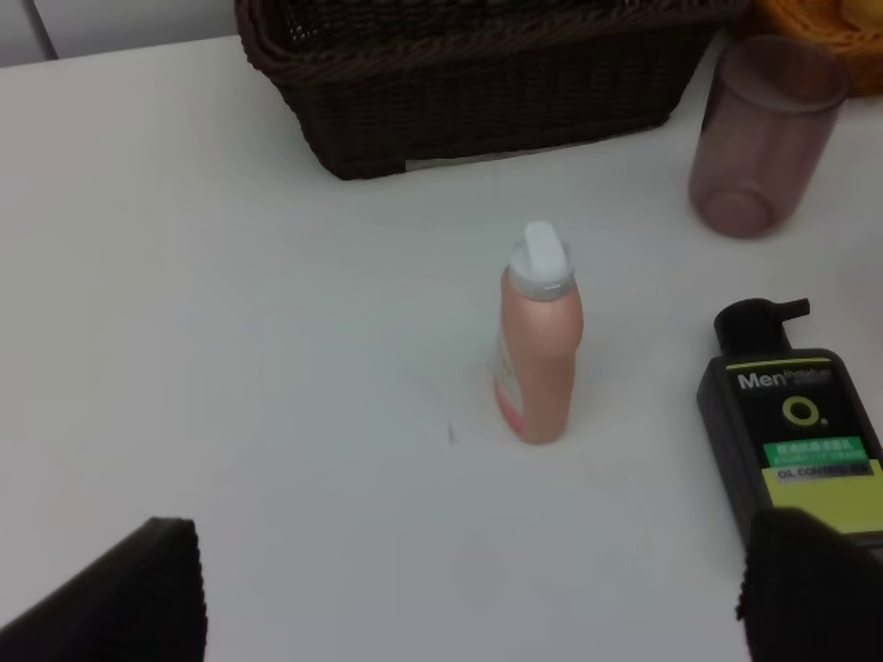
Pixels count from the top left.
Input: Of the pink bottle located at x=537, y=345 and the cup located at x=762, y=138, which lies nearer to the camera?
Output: The pink bottle.
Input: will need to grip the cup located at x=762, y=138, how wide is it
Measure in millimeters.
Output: 63 millimeters.
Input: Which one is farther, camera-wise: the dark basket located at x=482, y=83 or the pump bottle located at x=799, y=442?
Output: The dark basket.
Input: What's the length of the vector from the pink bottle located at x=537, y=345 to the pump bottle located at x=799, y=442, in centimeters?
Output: 12.5 centimeters.
